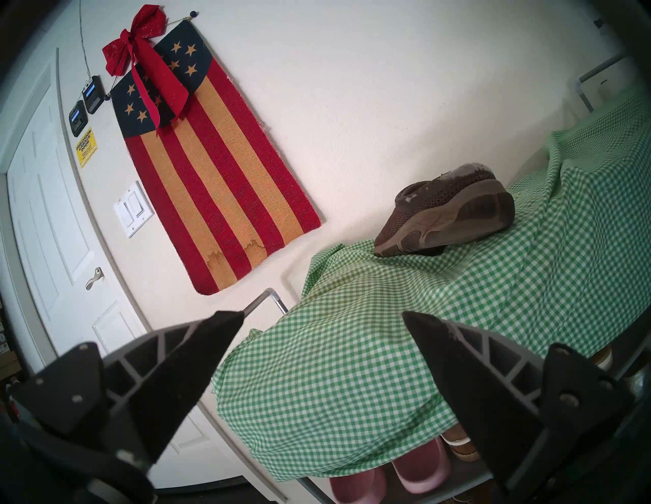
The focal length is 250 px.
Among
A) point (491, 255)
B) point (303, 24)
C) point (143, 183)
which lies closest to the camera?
point (491, 255)

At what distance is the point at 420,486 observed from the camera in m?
0.28

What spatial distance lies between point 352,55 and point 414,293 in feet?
1.82

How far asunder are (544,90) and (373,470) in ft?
2.76

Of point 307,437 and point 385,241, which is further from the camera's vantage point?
point 385,241

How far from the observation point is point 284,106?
0.54m

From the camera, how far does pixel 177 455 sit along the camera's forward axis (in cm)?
72.0

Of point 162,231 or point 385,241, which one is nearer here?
point 385,241

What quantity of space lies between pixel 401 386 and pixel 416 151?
47.4 centimetres

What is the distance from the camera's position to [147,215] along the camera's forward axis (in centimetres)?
60.6

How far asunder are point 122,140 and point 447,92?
0.85 m

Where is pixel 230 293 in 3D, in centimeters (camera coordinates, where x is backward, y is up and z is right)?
(-59.5, -10.6, -23.0)

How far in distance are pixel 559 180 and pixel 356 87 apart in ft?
1.47

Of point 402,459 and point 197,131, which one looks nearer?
point 402,459

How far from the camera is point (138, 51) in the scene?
55.2 cm

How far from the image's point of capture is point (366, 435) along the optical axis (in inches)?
7.26

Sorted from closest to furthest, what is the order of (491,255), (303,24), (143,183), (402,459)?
1. (491,255)
2. (402,459)
3. (303,24)
4. (143,183)

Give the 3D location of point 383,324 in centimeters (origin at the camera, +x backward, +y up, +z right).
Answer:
(-20.1, -6.1, 5.0)

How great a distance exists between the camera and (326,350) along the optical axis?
0.687ft

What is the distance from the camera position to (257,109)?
548 mm

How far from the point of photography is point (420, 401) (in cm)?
17.4

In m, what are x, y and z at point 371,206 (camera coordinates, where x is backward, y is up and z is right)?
(-0.530, 0.095, 0.104)

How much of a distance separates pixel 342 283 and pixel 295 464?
0.650 ft
